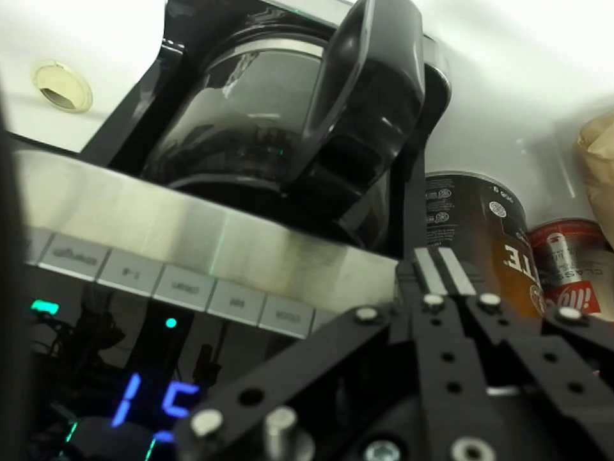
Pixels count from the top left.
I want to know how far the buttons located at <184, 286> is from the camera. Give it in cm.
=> 15.4 cm
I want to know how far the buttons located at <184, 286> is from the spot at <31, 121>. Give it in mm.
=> 645 mm
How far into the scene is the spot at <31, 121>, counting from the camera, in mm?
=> 679 mm
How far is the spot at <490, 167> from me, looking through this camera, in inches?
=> 17.0 in
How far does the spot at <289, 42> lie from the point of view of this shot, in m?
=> 0.310 m
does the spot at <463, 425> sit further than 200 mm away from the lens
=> No
